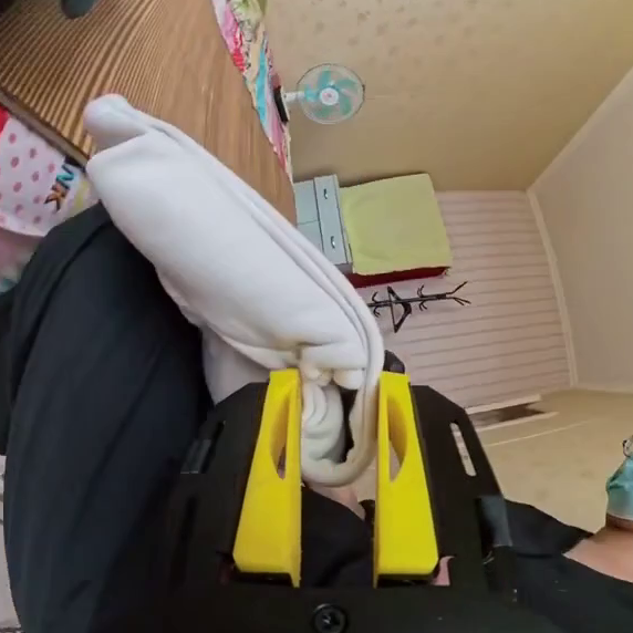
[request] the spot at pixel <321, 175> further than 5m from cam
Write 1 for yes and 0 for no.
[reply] 0
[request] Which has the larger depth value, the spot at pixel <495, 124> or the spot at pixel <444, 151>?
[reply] the spot at pixel <444, 151>
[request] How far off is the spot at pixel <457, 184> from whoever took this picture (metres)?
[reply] around 3.38m
